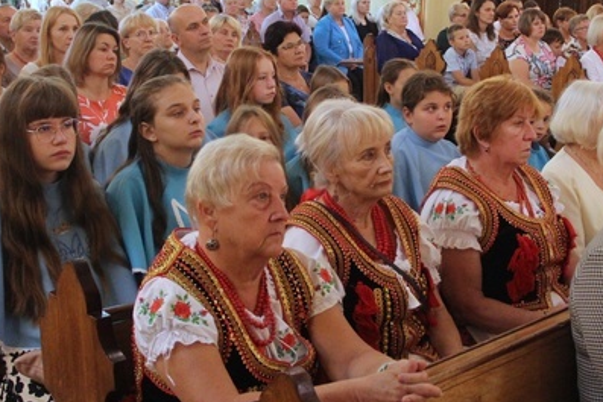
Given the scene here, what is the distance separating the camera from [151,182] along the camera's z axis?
3.22m

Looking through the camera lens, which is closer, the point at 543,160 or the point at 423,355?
the point at 423,355

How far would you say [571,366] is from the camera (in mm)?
2511

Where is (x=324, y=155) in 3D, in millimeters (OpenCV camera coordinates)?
(61, -121, 2614)

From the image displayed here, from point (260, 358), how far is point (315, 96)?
7.50 feet

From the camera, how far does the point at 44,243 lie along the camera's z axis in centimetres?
295

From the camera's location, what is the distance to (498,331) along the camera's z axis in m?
2.92

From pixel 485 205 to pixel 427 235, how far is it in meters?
0.22

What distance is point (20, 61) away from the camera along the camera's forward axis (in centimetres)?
619

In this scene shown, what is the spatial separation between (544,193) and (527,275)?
1.01 feet

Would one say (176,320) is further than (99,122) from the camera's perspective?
No

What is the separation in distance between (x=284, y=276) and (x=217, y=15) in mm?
4259

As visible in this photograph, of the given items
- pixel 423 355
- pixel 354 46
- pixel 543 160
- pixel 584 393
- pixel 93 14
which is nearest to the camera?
pixel 584 393

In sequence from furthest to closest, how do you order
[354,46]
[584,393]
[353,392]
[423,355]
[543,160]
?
[354,46] > [543,160] > [423,355] > [584,393] > [353,392]

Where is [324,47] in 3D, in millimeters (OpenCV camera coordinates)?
(241, -1611, 10268)

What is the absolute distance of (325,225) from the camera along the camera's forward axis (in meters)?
2.58

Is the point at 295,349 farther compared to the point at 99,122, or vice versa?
the point at 99,122

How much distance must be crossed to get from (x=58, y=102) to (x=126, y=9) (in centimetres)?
1092

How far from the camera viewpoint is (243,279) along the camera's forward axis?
2159 mm

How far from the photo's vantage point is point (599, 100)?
3.46 meters

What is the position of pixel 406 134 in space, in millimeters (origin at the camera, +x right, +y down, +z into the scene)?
(438, -279, 4077)

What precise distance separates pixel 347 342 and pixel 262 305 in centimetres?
23

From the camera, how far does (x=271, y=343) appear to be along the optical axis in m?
2.18
